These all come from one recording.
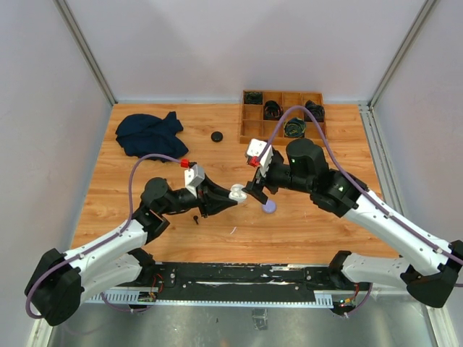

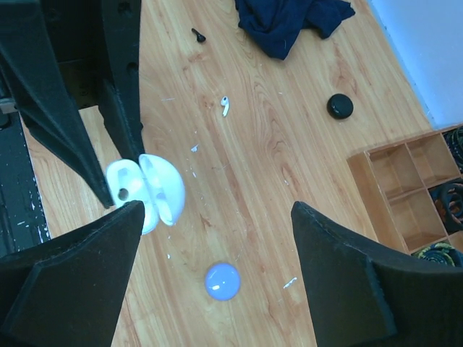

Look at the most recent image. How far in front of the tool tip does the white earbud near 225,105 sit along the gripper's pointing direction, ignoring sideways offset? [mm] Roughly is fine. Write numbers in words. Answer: Three hundred twelve millimetres
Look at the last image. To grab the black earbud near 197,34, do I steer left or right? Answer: Left
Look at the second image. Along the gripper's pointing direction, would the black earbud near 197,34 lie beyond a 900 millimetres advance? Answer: No
